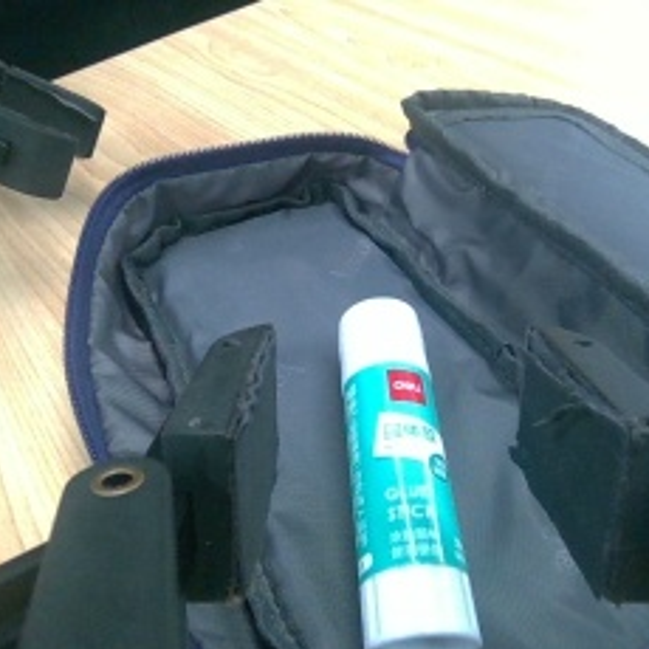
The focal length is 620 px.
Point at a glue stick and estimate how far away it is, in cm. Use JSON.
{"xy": [402, 478], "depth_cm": 14.7}
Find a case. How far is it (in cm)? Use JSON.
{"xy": [176, 303], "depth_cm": 21.9}
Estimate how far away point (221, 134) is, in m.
0.327
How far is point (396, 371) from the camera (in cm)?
16.9
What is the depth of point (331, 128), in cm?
32.0
